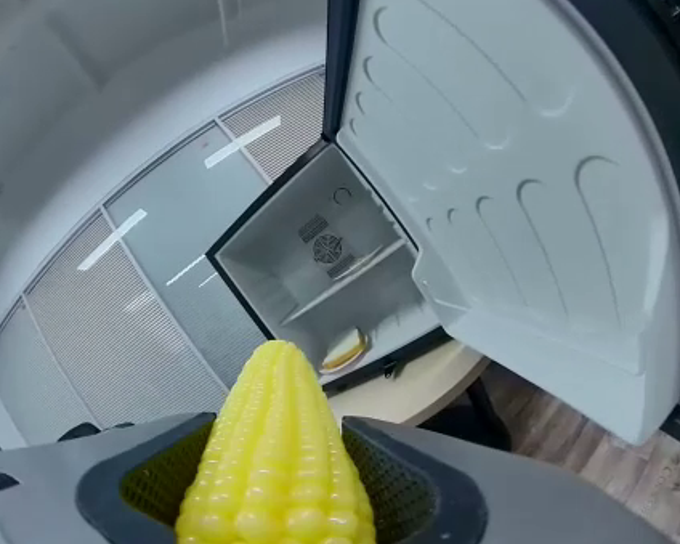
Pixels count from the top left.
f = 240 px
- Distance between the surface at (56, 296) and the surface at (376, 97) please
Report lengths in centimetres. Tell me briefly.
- Around 239.0 centimetres, point to point.
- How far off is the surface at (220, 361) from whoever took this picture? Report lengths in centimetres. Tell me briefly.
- I'd estimate 140.8 centimetres.
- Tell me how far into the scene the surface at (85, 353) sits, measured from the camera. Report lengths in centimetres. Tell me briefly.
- Close to 111.2 centimetres.
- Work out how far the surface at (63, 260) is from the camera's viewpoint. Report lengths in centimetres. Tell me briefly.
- Estimated at 112.9 centimetres.
